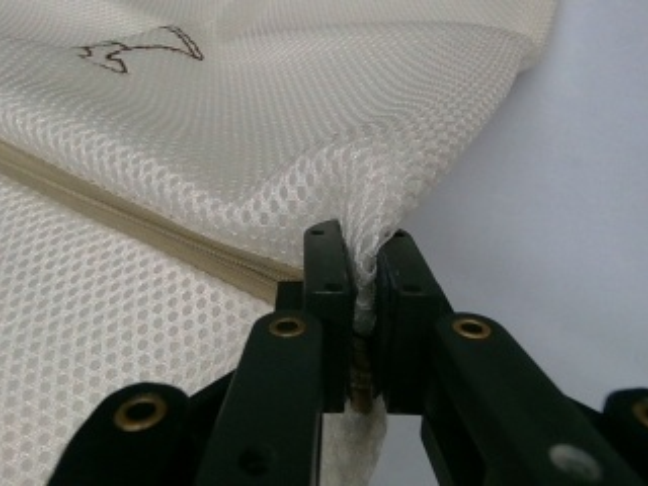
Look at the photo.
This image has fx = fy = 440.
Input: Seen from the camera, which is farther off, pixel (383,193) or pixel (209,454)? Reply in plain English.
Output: Pixel (383,193).
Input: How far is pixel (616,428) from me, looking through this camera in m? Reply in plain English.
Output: Its depth is about 0.057 metres.
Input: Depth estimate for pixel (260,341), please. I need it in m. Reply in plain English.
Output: Close to 0.070 metres.
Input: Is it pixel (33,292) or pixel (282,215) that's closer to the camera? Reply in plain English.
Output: Pixel (282,215).
